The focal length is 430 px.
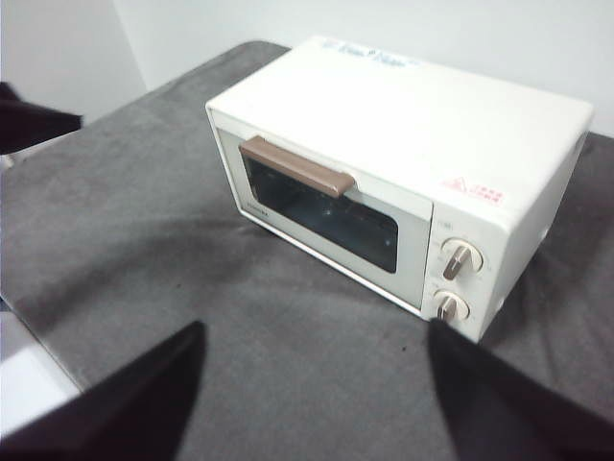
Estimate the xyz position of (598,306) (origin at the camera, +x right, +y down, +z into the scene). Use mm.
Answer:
(325, 89, 498)

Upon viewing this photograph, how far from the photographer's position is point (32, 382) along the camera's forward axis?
499 mm

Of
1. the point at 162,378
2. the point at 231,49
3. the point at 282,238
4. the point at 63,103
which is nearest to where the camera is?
the point at 162,378

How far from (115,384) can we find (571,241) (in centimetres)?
61.0

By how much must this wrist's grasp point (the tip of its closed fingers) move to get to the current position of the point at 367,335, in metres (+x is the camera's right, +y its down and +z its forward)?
(0.061, 0.094, 0.378)

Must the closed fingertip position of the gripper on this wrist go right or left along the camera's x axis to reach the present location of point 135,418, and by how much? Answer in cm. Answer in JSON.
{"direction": "left", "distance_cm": 3.5}

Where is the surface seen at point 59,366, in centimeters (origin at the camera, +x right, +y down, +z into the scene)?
(-30.0, 16.1, 51.0)

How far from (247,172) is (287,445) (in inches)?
12.54

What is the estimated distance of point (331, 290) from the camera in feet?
1.806

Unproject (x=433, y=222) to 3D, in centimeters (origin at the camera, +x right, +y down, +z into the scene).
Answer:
(10.3, -0.6, 37.7)

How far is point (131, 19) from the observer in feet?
4.537

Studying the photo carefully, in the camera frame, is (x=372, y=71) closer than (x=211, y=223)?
Yes

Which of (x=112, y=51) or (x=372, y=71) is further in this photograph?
(x=112, y=51)

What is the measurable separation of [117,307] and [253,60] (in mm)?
685

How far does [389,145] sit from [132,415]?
366 mm

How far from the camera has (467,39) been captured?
75.1 cm

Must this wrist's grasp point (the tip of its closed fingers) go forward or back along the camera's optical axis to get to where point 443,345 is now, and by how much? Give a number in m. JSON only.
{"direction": "back", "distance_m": 0.019}

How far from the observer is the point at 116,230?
0.664 m

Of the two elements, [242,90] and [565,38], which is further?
[565,38]

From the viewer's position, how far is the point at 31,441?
2.67 inches

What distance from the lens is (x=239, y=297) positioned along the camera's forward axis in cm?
55.7

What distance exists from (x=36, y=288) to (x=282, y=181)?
1.236ft

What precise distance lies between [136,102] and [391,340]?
2.480 feet

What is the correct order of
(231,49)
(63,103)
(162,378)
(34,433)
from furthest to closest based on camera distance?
1. (63,103)
2. (231,49)
3. (162,378)
4. (34,433)

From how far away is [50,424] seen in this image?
0.238 ft

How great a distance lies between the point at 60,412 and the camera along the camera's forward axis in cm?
7.6

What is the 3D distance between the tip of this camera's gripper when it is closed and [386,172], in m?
0.283
